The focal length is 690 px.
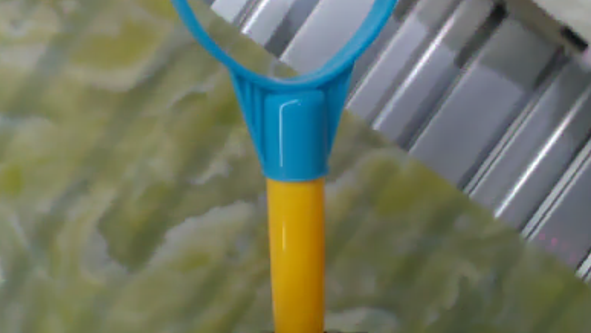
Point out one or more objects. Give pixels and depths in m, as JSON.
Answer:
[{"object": "shovel", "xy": [286, 6], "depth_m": 0.323}]

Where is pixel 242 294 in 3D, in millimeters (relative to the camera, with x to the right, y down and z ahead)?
(-27, 63, 345)

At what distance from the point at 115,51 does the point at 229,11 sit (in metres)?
0.055

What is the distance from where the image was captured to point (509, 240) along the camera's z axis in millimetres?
355

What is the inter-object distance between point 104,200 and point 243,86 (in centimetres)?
20.9

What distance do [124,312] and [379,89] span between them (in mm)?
165

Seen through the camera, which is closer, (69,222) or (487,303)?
(69,222)

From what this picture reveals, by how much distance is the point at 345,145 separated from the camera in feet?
1.105

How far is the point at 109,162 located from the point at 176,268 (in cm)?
6.1

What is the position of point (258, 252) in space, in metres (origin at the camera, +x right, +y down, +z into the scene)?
(-0.018, 0.043, 0.342)

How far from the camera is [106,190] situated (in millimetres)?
328

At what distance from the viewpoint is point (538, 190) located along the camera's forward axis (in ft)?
1.158

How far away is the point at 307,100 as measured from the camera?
0.133 metres

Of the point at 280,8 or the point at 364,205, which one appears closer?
the point at 280,8

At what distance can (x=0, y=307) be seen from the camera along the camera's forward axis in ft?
1.093

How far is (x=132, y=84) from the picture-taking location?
12.62 inches

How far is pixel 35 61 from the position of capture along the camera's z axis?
31.4 centimetres

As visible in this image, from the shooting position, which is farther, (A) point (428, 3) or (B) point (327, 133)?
(A) point (428, 3)
